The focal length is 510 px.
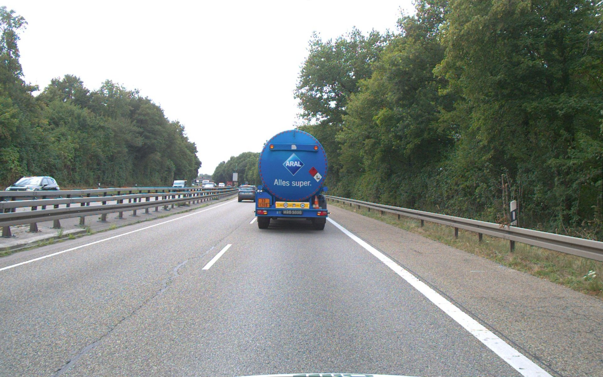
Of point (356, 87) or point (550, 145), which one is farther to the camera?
point (356, 87)

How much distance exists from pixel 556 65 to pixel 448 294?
12185 millimetres

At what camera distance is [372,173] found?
157 ft

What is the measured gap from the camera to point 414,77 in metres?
28.1

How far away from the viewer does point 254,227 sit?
20.3 metres

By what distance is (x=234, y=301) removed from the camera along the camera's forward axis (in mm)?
6559

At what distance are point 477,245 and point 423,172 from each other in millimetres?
17431

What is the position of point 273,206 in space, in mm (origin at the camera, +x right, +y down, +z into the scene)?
(-1099, 653, 16796)

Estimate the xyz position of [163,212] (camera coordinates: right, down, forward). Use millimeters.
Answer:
(-8338, 1496, 29638)

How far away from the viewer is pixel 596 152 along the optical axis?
14332mm

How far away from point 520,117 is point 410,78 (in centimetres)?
1305

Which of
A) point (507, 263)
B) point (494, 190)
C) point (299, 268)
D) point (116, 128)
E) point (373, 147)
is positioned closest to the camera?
point (299, 268)

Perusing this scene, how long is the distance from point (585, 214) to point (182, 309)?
15030mm

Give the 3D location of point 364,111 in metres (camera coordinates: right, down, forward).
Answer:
(3.88, -4.73, 34.19)

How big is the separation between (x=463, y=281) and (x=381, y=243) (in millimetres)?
6188

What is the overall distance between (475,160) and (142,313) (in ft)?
59.3

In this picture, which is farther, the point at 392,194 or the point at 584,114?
the point at 392,194

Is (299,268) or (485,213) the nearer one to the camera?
(299,268)

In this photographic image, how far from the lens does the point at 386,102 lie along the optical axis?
33.0m

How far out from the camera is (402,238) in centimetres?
1621

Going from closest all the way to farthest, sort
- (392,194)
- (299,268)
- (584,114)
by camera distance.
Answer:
(299,268), (584,114), (392,194)

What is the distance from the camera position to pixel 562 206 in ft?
58.8

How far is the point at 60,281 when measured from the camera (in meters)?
7.79
